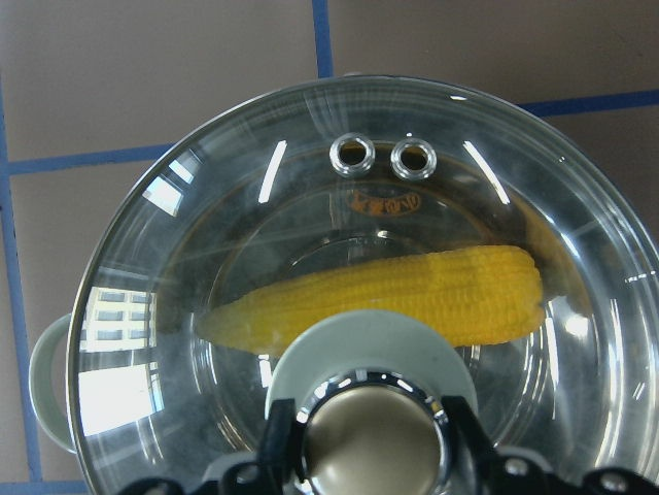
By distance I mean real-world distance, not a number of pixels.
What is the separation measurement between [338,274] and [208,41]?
200 mm

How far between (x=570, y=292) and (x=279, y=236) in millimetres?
149

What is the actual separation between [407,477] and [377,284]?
11.6 cm

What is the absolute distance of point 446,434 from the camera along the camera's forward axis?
13.5 centimetres

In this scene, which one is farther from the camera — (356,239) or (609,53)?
(609,53)

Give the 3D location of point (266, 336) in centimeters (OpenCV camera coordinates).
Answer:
(-3.6, 4.7, 24.5)

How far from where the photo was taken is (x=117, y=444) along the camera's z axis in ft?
0.669

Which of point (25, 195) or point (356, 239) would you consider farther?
point (25, 195)

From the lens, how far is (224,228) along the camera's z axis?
0.764ft

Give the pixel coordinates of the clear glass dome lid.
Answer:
(309, 238)

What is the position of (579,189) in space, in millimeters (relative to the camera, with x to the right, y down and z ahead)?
(99, -23, 194)

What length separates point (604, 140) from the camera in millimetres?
312

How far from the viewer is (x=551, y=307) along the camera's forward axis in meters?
0.233

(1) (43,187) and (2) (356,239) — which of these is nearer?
(2) (356,239)

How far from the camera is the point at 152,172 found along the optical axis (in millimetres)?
189

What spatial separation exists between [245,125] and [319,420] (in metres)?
0.120

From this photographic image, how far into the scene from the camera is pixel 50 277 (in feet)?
1.140

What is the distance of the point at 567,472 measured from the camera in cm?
22.2
